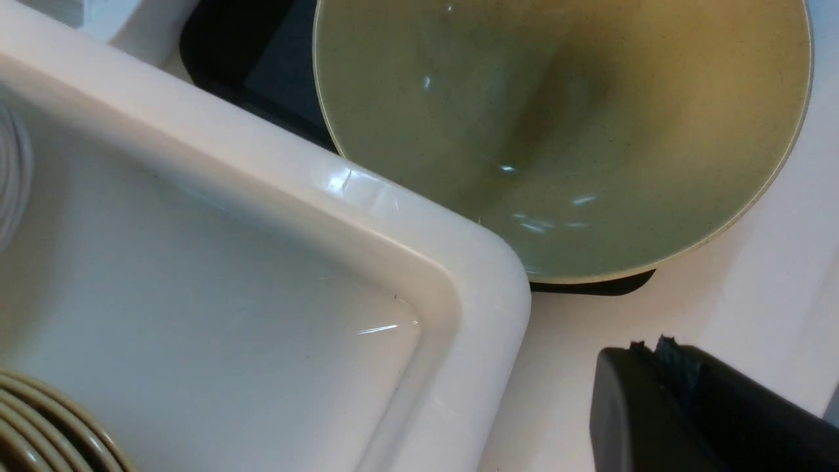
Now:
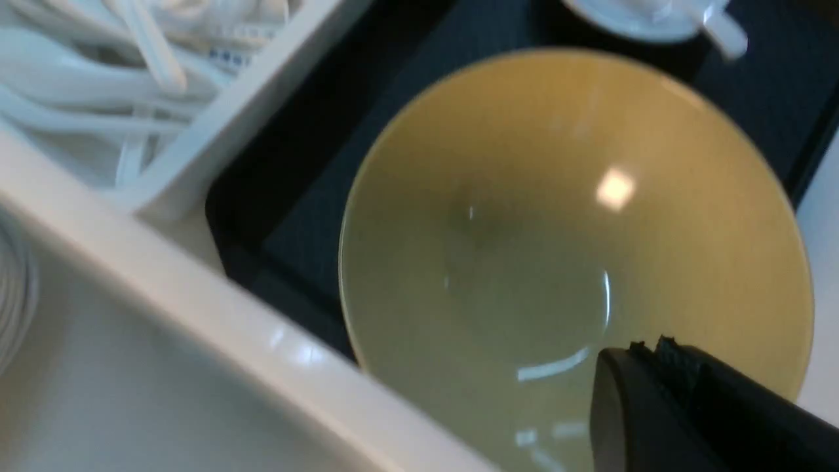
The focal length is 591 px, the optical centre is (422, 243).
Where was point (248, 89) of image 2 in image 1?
out of view
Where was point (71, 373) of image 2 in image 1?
[85, 231]
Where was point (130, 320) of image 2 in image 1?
[129, 175]
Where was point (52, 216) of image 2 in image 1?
[10, 45]
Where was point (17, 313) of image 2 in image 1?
[16, 173]
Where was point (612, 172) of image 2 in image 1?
out of view
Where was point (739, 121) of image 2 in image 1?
out of view
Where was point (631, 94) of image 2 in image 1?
out of view
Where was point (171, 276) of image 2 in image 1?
[137, 89]
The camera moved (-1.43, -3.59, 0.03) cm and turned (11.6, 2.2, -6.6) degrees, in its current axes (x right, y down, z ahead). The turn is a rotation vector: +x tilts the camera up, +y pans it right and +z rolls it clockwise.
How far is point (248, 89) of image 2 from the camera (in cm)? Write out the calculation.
Match in image 1: out of view, so can't triangulate
Depth ≈ 33.6 cm
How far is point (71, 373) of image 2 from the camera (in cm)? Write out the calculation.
Match in image 1: (85, 231)
Lens distortion: small
Without the rotation = (85, 231) rotated by (-11.6, -2.2, 6.6) degrees = (47, 311)
Shift in y = 311 − 373 = -62 px
Pixels from centre = 311 − 243 = 68 px
Depth = (focal length × move down − pixels from centre × move ahead) / shift = (591 × (-3.59) − 68 × 0.03) / (-62) = (-2121.69 − 2.04) / (-62) = -2123.73 / (-62) = 34.3 cm
